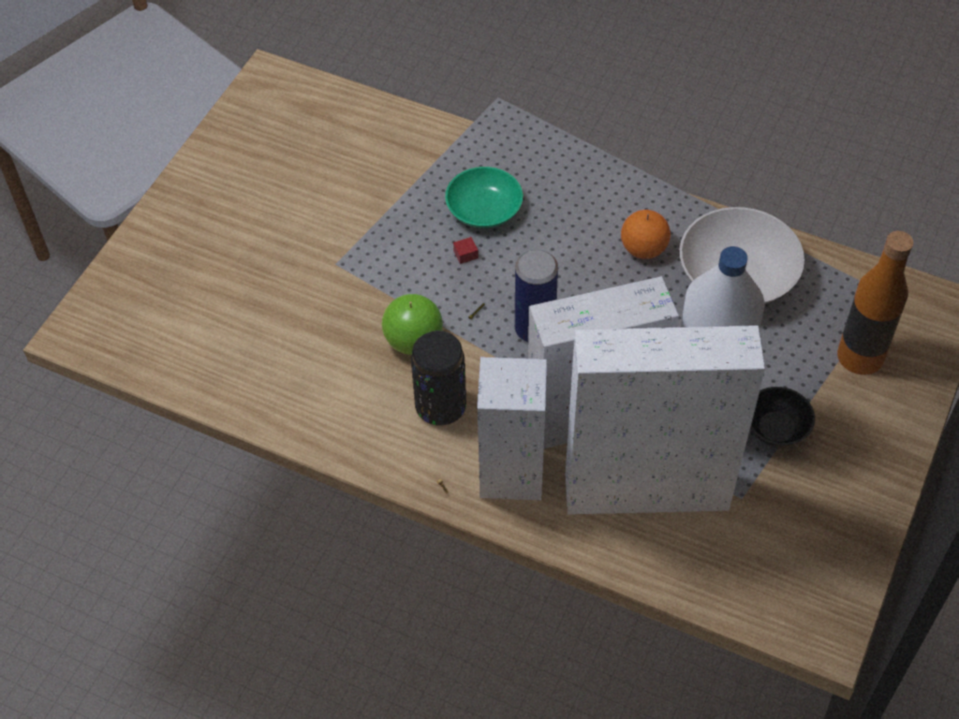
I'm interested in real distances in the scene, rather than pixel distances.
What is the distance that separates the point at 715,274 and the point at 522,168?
0.538 m

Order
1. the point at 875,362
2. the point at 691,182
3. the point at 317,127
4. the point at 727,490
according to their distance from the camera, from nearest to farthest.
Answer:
the point at 727,490 < the point at 875,362 < the point at 317,127 < the point at 691,182

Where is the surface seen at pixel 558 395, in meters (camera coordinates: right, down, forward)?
(0.092, 0.042, 1.756)

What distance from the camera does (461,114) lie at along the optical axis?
3469 mm

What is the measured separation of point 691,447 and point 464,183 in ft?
1.927

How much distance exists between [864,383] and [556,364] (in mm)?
445

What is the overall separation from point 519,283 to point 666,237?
0.811 ft

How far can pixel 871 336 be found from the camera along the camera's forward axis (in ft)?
6.024

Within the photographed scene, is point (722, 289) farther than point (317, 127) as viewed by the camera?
No

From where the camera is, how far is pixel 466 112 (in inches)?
136.69

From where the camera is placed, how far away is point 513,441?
1.698 meters

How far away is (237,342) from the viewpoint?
76.59 inches

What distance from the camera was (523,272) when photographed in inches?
72.20

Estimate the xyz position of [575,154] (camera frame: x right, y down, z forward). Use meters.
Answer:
(0.135, -0.289, 2.122)

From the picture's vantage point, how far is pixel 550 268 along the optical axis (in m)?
1.838

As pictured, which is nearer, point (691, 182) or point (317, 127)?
point (317, 127)

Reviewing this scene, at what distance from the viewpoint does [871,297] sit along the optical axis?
178.9cm
